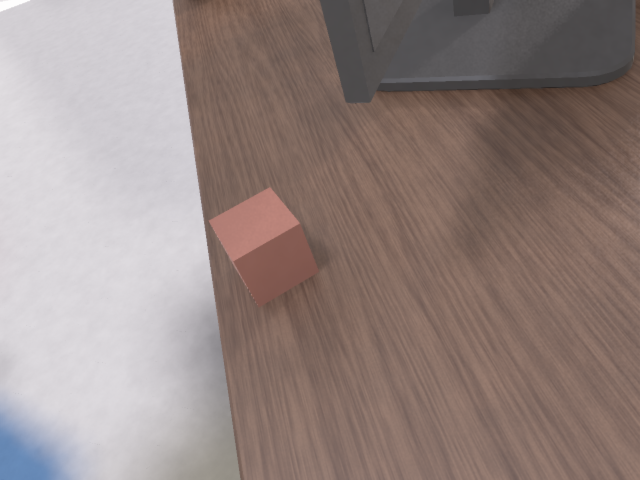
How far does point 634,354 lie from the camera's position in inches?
7.81

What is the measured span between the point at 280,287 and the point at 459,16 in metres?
0.256

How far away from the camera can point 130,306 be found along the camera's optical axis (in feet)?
5.112

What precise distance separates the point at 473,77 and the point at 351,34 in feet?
0.693

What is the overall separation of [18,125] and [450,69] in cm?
281.4

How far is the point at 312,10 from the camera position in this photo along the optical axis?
19.28 inches

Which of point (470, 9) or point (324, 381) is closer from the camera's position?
point (324, 381)

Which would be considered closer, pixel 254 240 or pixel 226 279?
pixel 254 240

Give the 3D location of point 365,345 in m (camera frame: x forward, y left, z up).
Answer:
(0.231, -0.020, -0.045)

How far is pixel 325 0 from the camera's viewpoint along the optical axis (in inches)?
5.54

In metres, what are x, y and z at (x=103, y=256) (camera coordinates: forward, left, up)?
(1.752, 0.707, -0.054)

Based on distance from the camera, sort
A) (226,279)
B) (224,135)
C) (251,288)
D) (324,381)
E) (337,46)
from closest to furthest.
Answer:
1. (337,46)
2. (324,381)
3. (251,288)
4. (226,279)
5. (224,135)

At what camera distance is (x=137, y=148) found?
2.181 metres

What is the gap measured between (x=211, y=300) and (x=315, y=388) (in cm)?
130.9

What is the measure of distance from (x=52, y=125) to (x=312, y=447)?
2.724 m

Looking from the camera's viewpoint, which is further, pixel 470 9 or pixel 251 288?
pixel 470 9

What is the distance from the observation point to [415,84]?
13.76 inches

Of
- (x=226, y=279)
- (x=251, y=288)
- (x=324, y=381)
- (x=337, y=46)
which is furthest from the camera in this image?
(x=226, y=279)

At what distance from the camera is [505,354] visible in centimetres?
21.1

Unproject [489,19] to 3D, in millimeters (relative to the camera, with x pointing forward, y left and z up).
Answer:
(376, -119, 154)

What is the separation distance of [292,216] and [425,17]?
0.781 ft

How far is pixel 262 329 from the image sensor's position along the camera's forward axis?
251 mm

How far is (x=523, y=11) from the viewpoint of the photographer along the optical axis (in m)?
0.371
